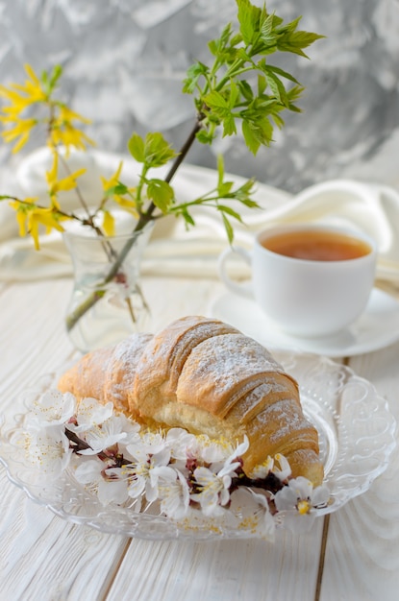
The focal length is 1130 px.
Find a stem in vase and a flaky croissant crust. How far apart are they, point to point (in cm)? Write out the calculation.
Stem in vase: at (129, 243), depth ≈ 74.9 cm
Flaky croissant crust: at (205, 389), depth ≈ 61.0 cm
Difference in the image plane ≈ 10.0 cm
Depth difference = 74.9 - 61.0 = 13.9 cm
Total distance = √(difference in the image plane² + depth difference²) = √(10.0² + 13.9²) = 17.1 cm
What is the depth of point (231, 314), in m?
0.837
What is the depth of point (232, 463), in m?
0.588
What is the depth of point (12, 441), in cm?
65.1
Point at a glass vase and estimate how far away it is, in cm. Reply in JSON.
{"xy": [106, 288], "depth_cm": 77.0}
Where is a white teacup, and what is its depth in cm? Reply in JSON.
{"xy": [307, 276], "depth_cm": 77.6}
